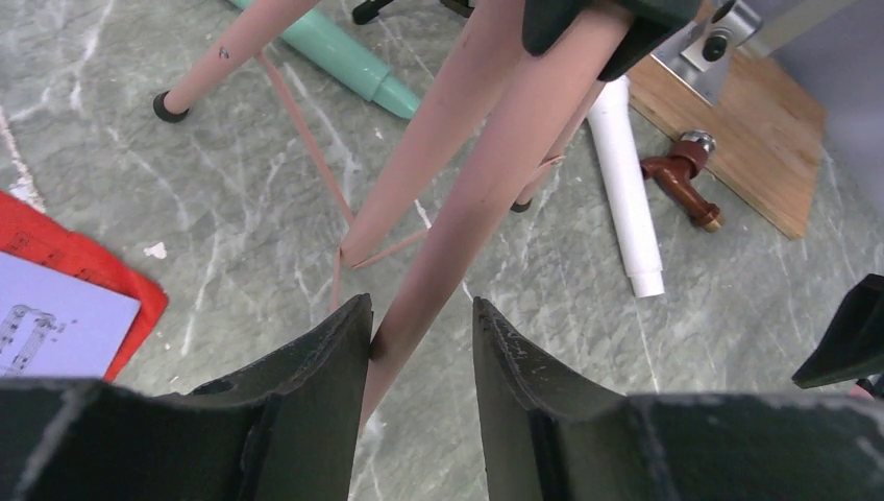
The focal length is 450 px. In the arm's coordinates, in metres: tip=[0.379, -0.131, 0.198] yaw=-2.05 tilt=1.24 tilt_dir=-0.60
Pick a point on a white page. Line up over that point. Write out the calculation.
White page: at (66, 318)
Where the gripper would land: (422, 306)
Gap right in the image ~ -0.163 m
Gap up in the image ~ 0.014 m (measured in the arm's xy plane; from this camera angle, the point appears below the landing spot)
Image right, in the arm's axes = (cos(yaw), sin(yaw)) = (cos(-2.05), sin(-2.05)) = (-0.461, -0.887)
Image up, in the arm's axes = (-sin(yaw), cos(yaw)) = (0.887, -0.461)
Move = gap right * image right + gap up * image up = -0.163 * (-0.461, -0.887) + 0.014 * (0.887, -0.461) = (0.088, 0.138) m
New position = tip + move = (0.379, -0.131) + (0.088, 0.138) = (0.467, 0.007) m
Length of the move = sqrt(0.088**2 + 0.138**2) = 0.164 m
Lined up before moving (within 0.02 m)? 0.164 >= 0.02, so no
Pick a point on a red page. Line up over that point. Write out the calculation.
Red page: at (34, 239)
Where the gripper would land: (422, 306)
Gap right in the image ~ -0.188 m
Gap up in the image ~ 0.059 m
Image right, in the arm's axes = (cos(yaw), sin(yaw)) = (cos(-2.05), sin(-2.05)) = (-0.461, -0.887)
Image up, in the arm's axes = (-sin(yaw), cos(yaw)) = (0.887, -0.461)
Move = gap right * image right + gap up * image up = -0.188 * (-0.461, -0.887) + 0.059 * (0.887, -0.461) = (0.139, 0.140) m
New position = tip + move = (0.379, -0.131) + (0.139, 0.140) = (0.518, 0.009) m
Length of the move = sqrt(0.139**2 + 0.140**2) = 0.197 m
Lined up before moving (within 0.02 m)? 0.197 >= 0.02, so no
